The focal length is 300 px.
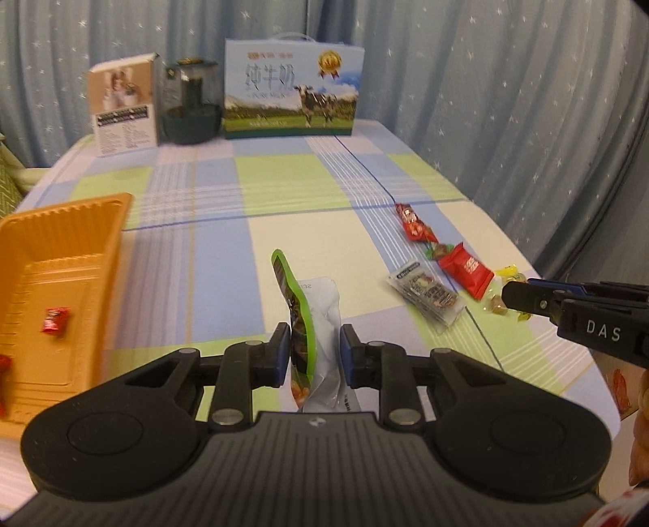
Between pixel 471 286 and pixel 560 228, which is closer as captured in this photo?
pixel 471 286

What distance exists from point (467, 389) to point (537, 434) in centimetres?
2.5

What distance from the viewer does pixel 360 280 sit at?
32.8cm

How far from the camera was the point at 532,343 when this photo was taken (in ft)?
0.915

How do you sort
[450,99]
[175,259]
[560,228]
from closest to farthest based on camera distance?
[175,259], [450,99], [560,228]

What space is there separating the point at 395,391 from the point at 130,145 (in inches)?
24.74

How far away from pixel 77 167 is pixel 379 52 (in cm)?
77.2

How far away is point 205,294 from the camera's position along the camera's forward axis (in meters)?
0.288

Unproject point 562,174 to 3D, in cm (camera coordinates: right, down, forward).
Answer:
(87.7, -29.2, 78.7)

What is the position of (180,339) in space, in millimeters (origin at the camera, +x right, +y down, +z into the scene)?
(-124, 75, 247)

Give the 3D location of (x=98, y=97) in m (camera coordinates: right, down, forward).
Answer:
(-0.411, -0.299, 0.398)

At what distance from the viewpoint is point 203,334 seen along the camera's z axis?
255mm

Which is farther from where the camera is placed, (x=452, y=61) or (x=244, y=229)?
(x=452, y=61)

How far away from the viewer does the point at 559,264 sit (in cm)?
104.6

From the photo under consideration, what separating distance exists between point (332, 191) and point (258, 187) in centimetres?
11.2

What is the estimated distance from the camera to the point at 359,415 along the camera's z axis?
0.061 m

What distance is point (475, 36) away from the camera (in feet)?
1.919

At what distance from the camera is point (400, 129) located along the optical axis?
0.808m

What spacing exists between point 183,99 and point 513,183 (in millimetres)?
1086

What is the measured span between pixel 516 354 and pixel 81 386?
39.4 cm

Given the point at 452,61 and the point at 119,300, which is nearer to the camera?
the point at 119,300

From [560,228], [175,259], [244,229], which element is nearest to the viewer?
[175,259]

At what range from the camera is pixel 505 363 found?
0.260 meters
